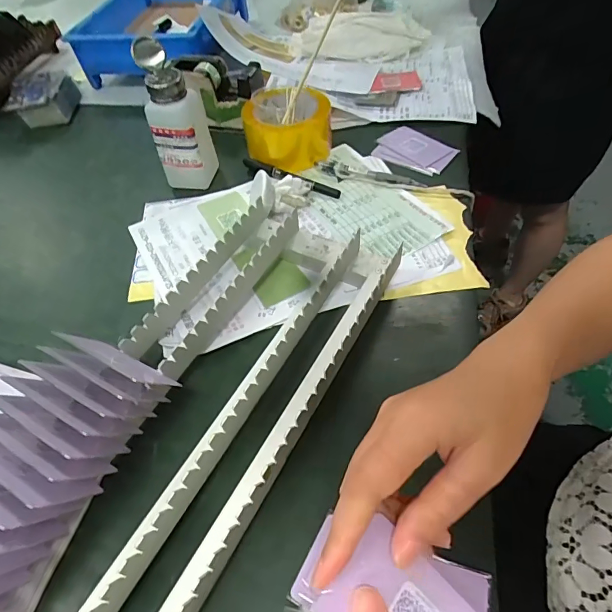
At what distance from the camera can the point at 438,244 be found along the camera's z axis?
430 mm

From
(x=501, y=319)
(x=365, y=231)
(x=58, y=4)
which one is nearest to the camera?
(x=365, y=231)

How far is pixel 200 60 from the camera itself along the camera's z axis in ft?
1.835

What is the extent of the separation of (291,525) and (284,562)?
0.072 ft

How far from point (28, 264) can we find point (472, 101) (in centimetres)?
59.7

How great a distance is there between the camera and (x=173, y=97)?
447 mm

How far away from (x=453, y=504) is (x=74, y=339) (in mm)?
281

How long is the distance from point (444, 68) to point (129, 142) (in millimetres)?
457

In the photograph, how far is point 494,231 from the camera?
1298 mm

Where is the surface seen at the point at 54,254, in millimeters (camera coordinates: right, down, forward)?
(-277, -57, 466)

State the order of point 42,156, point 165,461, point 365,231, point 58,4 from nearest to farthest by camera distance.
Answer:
1. point 165,461
2. point 365,231
3. point 42,156
4. point 58,4

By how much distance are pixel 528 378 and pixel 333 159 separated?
1.276ft

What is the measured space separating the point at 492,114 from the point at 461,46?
147mm

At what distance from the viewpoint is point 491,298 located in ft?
3.843

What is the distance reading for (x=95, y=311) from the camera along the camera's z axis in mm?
418

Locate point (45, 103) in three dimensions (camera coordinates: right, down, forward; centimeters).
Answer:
(-38.1, -29.7, 62.0)

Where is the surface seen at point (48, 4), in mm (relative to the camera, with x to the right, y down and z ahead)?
(-580, -680, 953)

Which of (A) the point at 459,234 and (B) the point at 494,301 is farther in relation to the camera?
(B) the point at 494,301

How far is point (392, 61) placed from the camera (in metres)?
0.672

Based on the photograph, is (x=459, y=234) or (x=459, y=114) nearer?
(x=459, y=234)

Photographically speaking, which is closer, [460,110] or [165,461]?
[165,461]

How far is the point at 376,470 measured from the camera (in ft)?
0.640

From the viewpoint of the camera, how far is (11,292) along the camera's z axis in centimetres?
43.8
